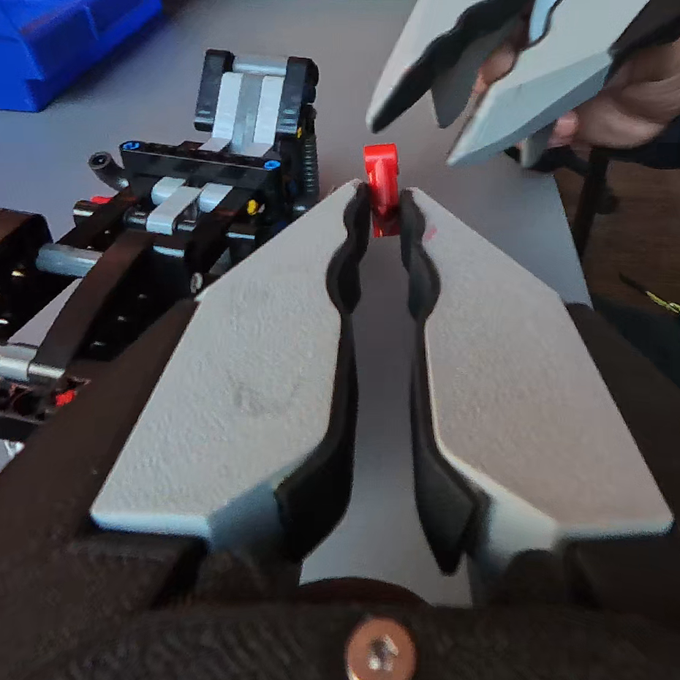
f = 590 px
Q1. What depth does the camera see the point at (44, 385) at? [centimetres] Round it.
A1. 12

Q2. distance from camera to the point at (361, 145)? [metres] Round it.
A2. 0.33

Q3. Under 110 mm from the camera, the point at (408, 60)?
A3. no

